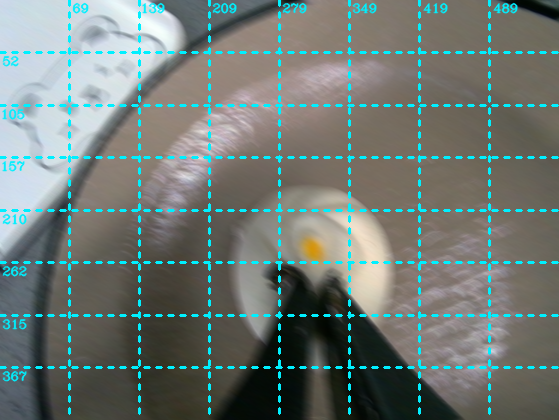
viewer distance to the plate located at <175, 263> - 0.15 metres
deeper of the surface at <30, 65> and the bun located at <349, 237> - the surface at <30, 65>
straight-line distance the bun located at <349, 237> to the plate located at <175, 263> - 0.08 metres
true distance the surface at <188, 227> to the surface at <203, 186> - 0.02 metres
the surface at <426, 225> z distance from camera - 0.13 metres
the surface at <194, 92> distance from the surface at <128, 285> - 0.09 metres
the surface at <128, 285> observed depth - 0.14 metres
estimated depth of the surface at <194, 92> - 0.15 metres
